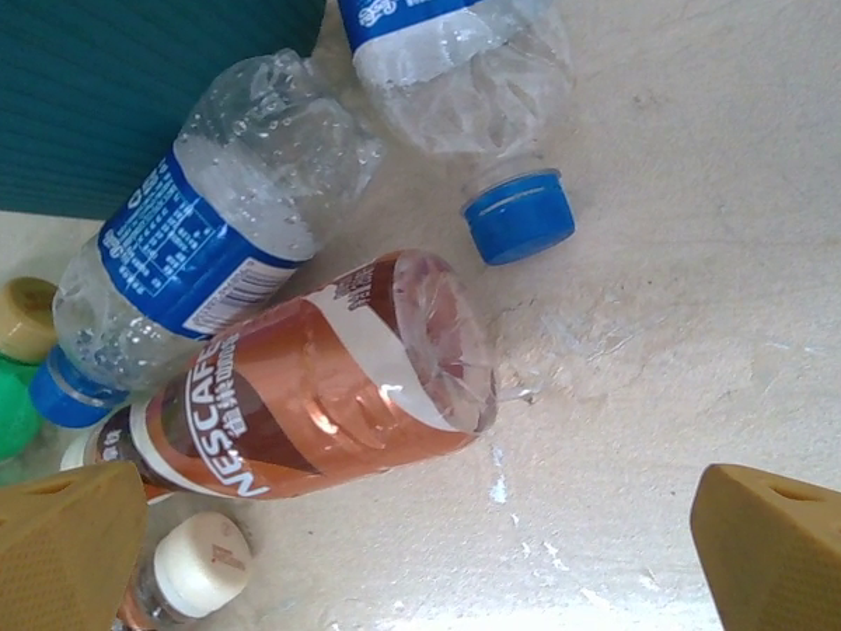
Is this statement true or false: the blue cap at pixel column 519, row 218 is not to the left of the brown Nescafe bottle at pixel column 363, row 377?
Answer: true
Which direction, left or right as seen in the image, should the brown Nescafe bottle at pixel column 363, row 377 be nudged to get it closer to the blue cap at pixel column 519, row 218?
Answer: right
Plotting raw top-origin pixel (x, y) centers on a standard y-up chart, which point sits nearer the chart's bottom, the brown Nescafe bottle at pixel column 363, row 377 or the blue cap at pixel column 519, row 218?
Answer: the blue cap
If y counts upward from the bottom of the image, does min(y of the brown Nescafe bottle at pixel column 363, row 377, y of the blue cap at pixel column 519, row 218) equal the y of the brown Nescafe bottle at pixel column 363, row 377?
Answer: yes
